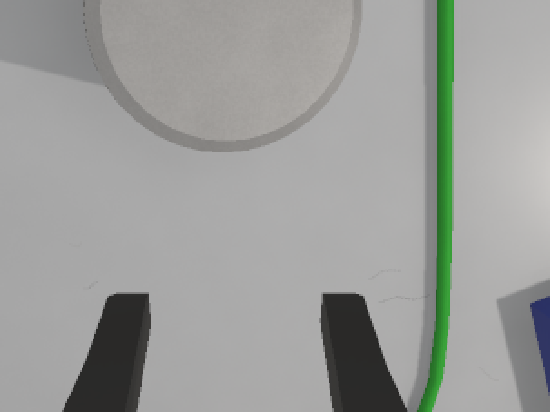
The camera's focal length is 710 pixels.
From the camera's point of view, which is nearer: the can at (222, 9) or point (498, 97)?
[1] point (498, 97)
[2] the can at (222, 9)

2

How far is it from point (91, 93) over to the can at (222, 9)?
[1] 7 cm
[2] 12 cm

2

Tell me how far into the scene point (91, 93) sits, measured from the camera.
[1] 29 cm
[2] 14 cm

1

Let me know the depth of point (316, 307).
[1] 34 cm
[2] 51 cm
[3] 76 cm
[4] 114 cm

1

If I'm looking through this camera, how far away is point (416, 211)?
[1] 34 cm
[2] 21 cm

1

